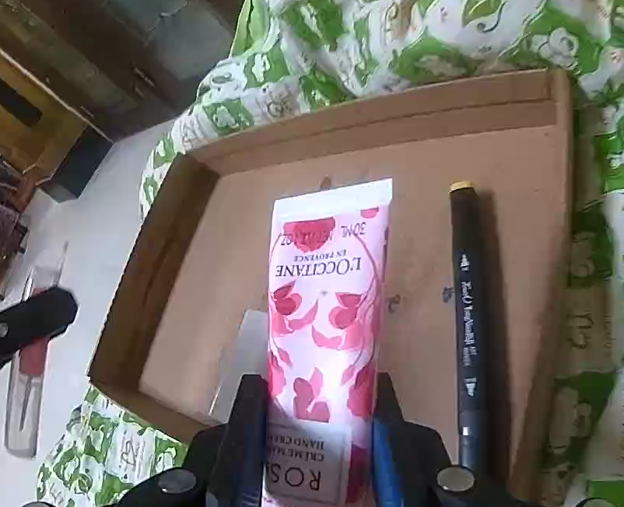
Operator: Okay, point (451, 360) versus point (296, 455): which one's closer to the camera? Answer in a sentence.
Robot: Comparing point (451, 360) with point (296, 455), the nearer to the camera is point (296, 455).
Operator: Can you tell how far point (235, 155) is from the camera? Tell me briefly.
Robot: The camera's distance to point (235, 155) comes out to 37.2 cm.
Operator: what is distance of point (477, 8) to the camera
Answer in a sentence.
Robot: Relative to the camera, point (477, 8) sits at a depth of 18.8 cm.
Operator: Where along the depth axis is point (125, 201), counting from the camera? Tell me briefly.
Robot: Point (125, 201) sits 204.6 cm from the camera.
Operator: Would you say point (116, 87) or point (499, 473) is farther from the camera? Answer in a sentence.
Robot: Given point (116, 87) and point (499, 473), the farther one from the lens is point (116, 87).
